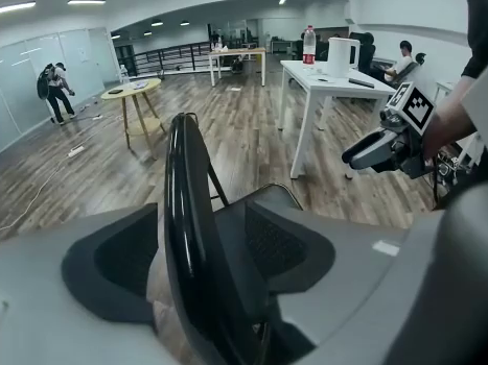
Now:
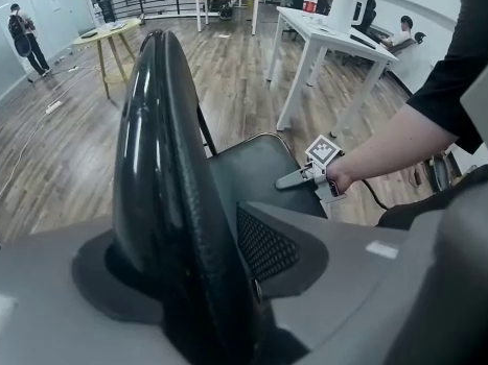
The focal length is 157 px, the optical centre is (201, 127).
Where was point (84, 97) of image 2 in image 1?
[106, 145]
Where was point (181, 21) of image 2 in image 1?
[196, 76]
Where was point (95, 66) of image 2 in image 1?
[118, 116]
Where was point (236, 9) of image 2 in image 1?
[246, 63]
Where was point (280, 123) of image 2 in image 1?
[293, 171]
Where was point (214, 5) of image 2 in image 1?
[226, 61]
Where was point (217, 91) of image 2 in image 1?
[231, 142]
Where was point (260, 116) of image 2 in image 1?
[274, 165]
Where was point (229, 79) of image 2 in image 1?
[242, 131]
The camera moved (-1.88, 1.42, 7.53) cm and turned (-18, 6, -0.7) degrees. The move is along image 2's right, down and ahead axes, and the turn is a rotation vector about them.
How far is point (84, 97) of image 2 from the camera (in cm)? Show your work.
In image 1: (106, 145)
Lens distortion: too large to triangulate
Depth by eye ≈ 163.7 cm
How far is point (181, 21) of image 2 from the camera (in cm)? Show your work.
In image 1: (196, 76)
Lens distortion: too large to triangulate
Depth by eye ≈ 370.7 cm
